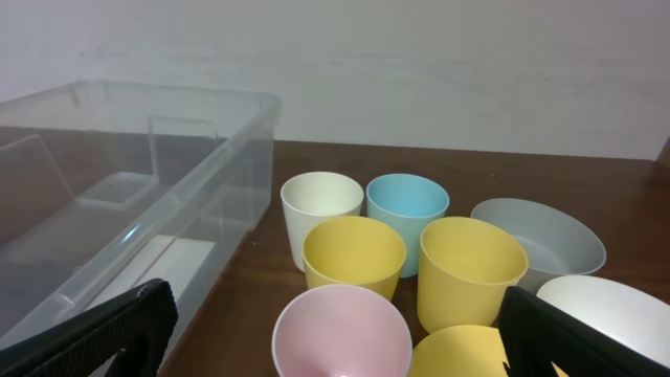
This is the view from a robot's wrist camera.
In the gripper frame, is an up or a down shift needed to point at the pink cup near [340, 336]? down
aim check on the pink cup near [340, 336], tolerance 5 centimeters No.
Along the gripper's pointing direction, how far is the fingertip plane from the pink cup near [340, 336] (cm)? 9.6
